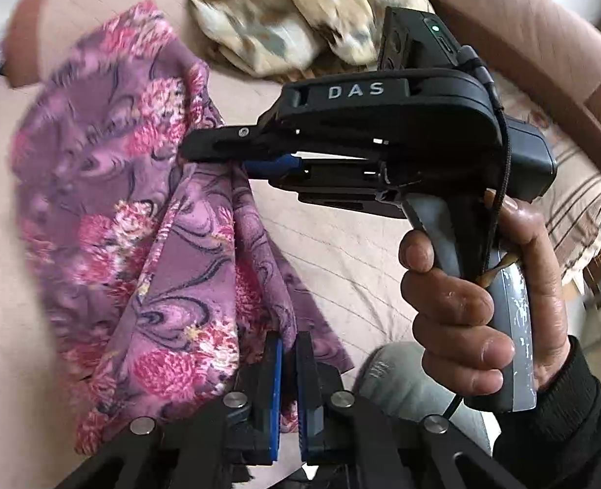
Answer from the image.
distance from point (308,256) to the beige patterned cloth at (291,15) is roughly 459mm
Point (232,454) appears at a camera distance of 59mm.
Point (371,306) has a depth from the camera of 306mm.
